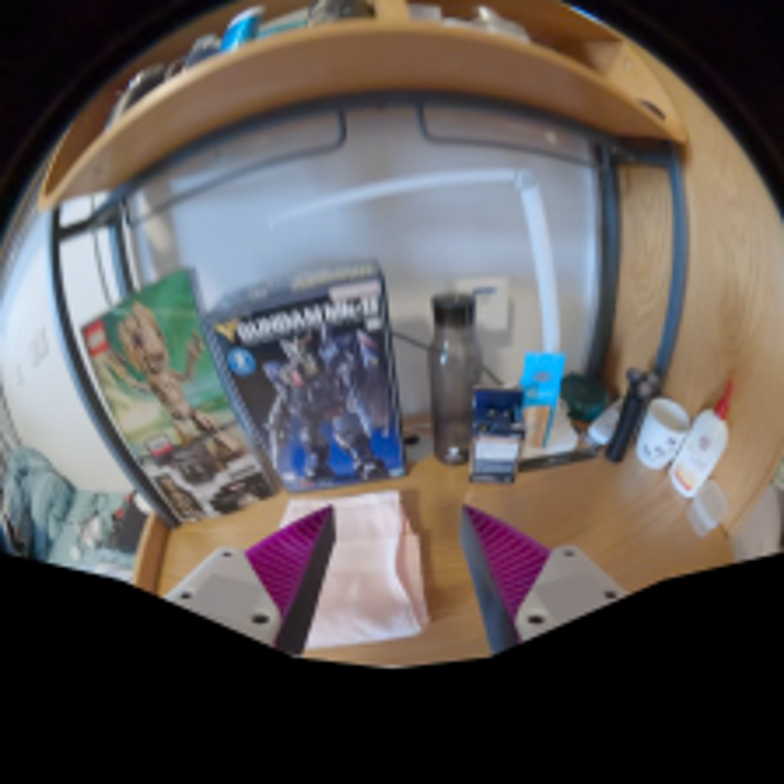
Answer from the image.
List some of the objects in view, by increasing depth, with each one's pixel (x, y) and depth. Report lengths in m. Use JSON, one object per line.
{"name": "white desk lamp", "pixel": [519, 180], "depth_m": 0.278}
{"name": "pink folded cloth", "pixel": [372, 589], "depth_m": 0.290}
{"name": "Gundam model kit box", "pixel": [155, 369], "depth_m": 0.301}
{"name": "wooden shelf", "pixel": [628, 516], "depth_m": 0.318}
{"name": "Gundam model kit box", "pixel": [306, 355], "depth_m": 0.319}
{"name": "black handheld tool", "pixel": [642, 386], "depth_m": 0.324}
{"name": "blue package", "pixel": [540, 372], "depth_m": 0.371}
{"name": "dark transparent water bottle", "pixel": [456, 365], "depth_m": 0.385}

